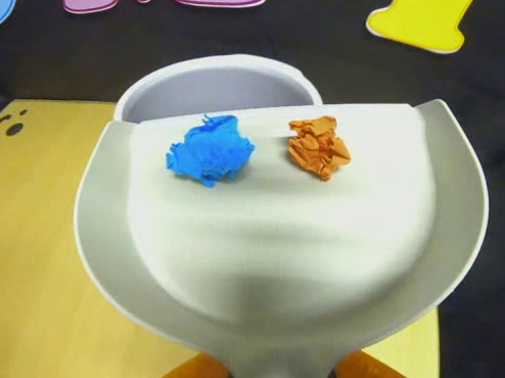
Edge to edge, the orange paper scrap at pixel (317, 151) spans 0.028 m.
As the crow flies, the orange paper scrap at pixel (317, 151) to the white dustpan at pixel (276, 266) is 0.069 m.
